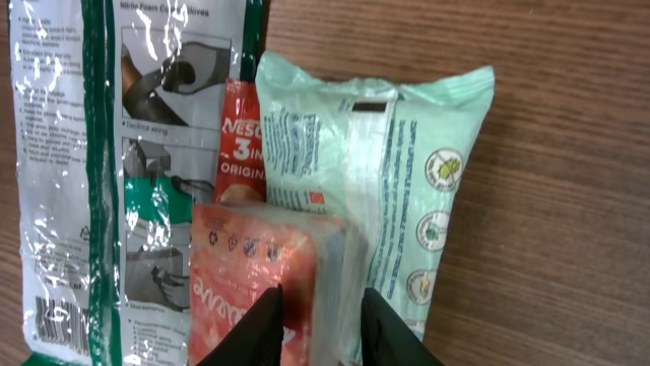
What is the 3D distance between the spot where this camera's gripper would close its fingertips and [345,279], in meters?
0.019

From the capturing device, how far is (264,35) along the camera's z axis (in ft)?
0.473

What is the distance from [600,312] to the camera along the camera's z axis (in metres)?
0.127

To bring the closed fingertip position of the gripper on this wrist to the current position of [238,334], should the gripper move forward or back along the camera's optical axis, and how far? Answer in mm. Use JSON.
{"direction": "back", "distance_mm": 30}

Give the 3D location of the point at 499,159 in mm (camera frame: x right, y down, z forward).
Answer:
(69, -9, 128)

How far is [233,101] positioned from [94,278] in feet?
0.421

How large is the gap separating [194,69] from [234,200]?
58 millimetres

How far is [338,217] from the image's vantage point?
4.63 inches

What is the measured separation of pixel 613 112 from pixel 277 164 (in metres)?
0.121

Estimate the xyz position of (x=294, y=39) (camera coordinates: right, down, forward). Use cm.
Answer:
(-1.2, -6.2, 14.2)

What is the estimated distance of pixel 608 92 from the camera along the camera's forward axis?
11.5 centimetres

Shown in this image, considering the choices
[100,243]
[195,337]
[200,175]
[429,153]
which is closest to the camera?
[429,153]

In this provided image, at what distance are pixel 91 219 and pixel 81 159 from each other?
0.032m

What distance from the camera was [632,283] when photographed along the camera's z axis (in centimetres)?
12.2

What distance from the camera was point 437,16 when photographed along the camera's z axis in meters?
0.125

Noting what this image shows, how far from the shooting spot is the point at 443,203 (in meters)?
0.099

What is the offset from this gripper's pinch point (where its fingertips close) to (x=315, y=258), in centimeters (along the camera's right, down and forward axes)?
(-0.2, -1.3, 0.1)

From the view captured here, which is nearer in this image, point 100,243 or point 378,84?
point 378,84

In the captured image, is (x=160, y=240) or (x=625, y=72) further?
(x=160, y=240)

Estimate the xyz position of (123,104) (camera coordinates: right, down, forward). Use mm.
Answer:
(-91, -36, 150)

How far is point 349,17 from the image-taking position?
0.440ft

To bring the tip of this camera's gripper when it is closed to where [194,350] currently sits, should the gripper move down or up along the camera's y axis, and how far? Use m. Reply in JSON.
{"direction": "down", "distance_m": 0.028}

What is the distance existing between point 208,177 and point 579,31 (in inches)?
6.07

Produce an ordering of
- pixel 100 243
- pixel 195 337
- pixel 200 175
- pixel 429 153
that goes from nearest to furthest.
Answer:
pixel 429 153, pixel 195 337, pixel 200 175, pixel 100 243

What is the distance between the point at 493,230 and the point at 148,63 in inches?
6.34

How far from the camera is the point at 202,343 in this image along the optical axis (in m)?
0.119
